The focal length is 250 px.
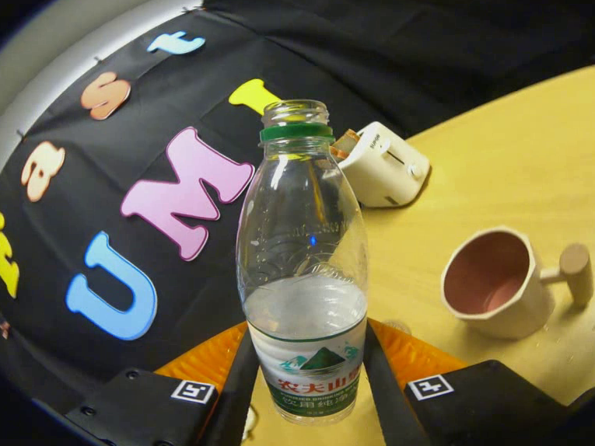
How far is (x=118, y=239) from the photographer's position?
0.588 metres

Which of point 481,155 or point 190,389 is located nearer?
point 190,389

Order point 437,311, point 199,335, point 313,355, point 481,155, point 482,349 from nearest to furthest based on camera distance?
point 313,355 → point 482,349 → point 437,311 → point 481,155 → point 199,335

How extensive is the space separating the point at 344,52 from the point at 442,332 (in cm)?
112.1

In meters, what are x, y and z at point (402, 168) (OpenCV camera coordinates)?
(0.198, -0.119, 0.444)

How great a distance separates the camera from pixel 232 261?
663 millimetres

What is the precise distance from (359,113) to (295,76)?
12.65 inches

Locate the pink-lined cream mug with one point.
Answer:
(496, 287)

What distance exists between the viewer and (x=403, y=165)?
443 mm

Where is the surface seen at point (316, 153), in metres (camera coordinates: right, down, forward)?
(0.007, -0.032, 0.100)

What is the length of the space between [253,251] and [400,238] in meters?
0.429

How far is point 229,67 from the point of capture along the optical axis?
2.648 ft

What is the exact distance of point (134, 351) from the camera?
54.3 centimetres

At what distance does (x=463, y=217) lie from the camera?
1.166 feet

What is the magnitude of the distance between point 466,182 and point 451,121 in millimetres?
366

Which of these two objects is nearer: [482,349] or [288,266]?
[288,266]

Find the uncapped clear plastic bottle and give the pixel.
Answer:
(303, 256)

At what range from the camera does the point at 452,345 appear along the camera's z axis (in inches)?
8.40

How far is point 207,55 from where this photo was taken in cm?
79.5
